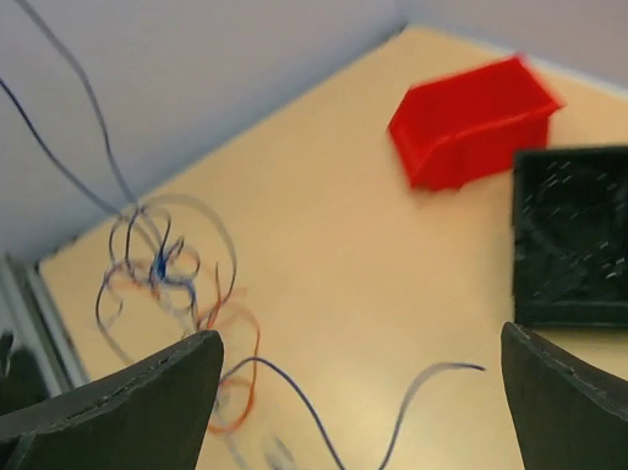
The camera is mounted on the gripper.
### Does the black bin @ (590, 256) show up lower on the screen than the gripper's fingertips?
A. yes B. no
B

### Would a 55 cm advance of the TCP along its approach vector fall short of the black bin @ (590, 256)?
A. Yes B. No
B

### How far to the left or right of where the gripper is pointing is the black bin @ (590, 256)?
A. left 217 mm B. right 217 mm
B

